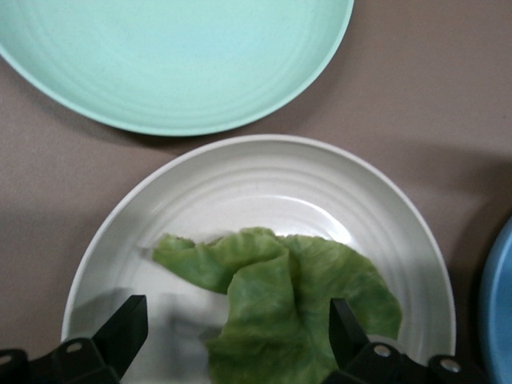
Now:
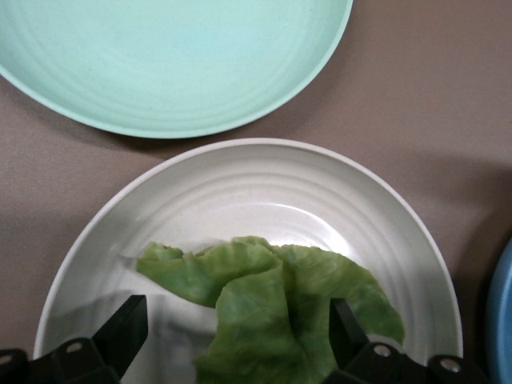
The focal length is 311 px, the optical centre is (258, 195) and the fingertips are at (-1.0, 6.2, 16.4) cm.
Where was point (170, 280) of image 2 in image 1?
[184, 268]
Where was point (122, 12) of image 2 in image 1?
[133, 14]
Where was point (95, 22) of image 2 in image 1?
[107, 24]
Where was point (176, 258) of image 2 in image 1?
[189, 247]
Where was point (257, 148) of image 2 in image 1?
[263, 144]
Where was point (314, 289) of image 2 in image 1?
[317, 275]
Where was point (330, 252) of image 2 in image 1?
[332, 241]
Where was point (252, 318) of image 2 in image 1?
[261, 303]
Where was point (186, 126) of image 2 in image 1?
[197, 124]
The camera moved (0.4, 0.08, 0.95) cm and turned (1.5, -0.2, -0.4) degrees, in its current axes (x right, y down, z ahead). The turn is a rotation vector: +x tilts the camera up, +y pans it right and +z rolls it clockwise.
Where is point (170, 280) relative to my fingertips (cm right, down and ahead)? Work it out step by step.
Same point in image 1: (184, 268)
Lens distortion: small
Corrected for the turn = (184, 268) rotated by (-1.5, 0.2, 0.4) degrees = (184, 276)
Disparity in x = 184 − 170 = 14 px
Pixels from centre = 184 − 258 = -74 px
Depth = (focal length × move right − pixels from centre × move ahead) ÷ disparity = (311 × 0.4 − (-74) × 0.95) ÷ 14 = (124.4 − (-70.3)) ÷ 14 = 194.7 ÷ 14 = 13.9 cm
Right of the camera = (x − centre x) × depth ÷ focal length = (170 − 258) × 13.9 ÷ 311 = -3.9 cm
Down from the camera = (y − centre y) × depth ÷ focal length = (280 − 195) × 13.9 ÷ 311 = 3.8 cm
From the fingertips = (right, down, depth) − fingertips = (-3.9, 3.8, 13.9) − (-1.0, 6.2, 16.4) = (-2.9, -2.4, -2.5) cm
Is that point where the fingertips would close? no
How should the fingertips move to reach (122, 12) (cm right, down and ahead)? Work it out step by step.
Same point in image 1: (133, 14)
Lens distortion: small
Corrected for the turn = (133, 14) rotated by (-1.5, 0.2, 0.4) degrees = (137, 24)
Disparity in x = 137 − 122 = 15 px
Pixels from centre = 137 − 258 = -121 px
Depth = (focal length × move right − pixels from centre × move ahead) ÷ disparity = (311 × 0.4 − (-121) × 0.95) ÷ 15 = (124.4 − (-114.95)) ÷ 15 = 239.35 ÷ 15 = 16.0 cm
Right of the camera ≈ -7.0 cm
Down from the camera ≈ -9.6 cm
From the fingertips = (right, down, depth) − fingertips = (-7.0, -9.6, 16.0) − (-1.0, 6.2, 16.4) = (-6.0, -15.8, -0.4) cm
Is that point where the fingertips would close? no
